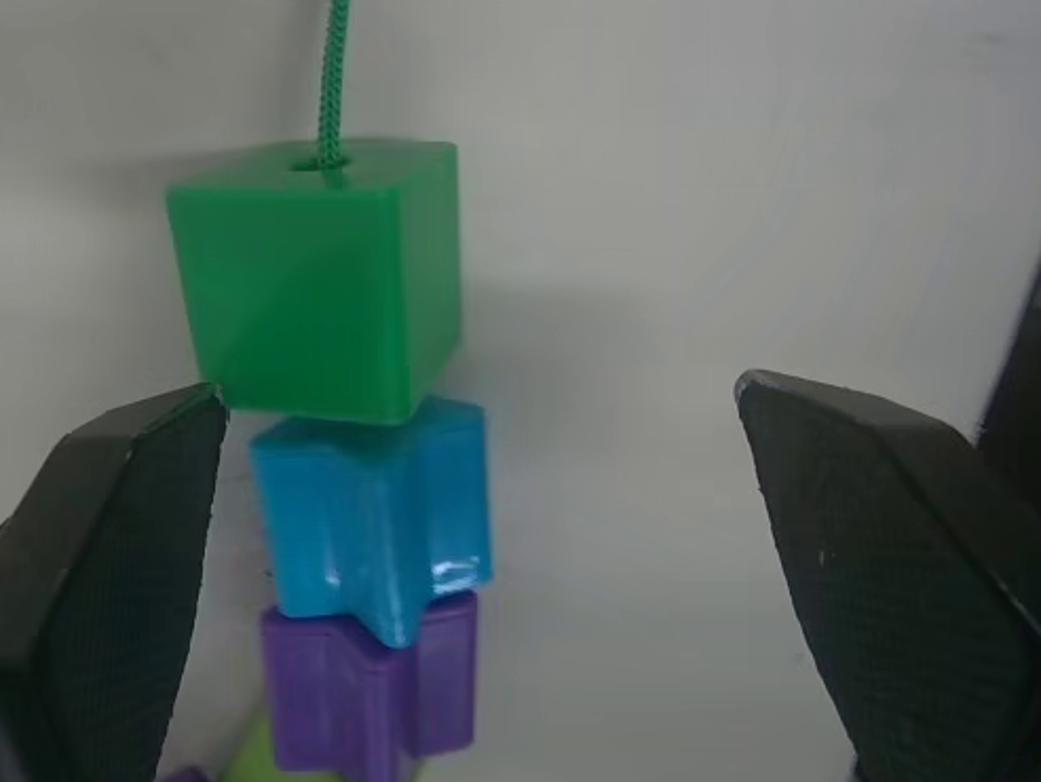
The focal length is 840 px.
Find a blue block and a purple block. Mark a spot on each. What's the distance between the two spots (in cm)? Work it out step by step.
Blue block: at (372, 516), depth ≈ 11.8 cm
Purple block: at (368, 706), depth ≈ 12.5 cm
Difference across the image ≈ 3.1 cm
Depth difference = 12.5 - 11.8 = 0.7 cm
Straight-line distance = sqrt(difference across the image^2 + depth difference^2) = sqrt(3.1^2 + 0.7^2) = 3.2 cm
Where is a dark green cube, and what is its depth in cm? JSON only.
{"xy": [319, 273], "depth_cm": 9.4}
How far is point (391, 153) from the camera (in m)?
0.105
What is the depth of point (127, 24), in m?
0.113
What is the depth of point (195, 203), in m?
0.096
